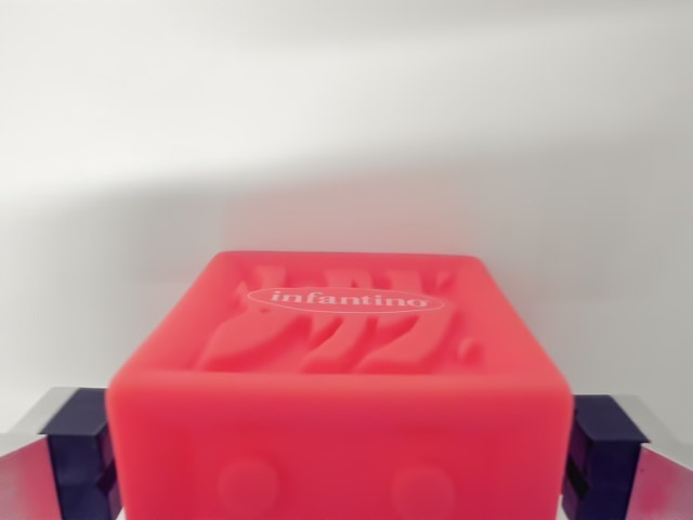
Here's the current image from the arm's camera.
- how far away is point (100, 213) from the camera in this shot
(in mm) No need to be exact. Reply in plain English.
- That's 109 mm.
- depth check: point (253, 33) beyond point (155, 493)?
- Yep
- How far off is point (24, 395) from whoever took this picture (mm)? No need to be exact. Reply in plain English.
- Approximately 121 mm.
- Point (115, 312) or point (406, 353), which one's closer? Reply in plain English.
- It looks like point (406, 353) is nearer.
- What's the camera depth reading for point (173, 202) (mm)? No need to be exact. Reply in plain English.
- Depth: 109 mm.
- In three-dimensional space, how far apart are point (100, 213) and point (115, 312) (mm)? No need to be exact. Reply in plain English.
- Approximately 21 mm.
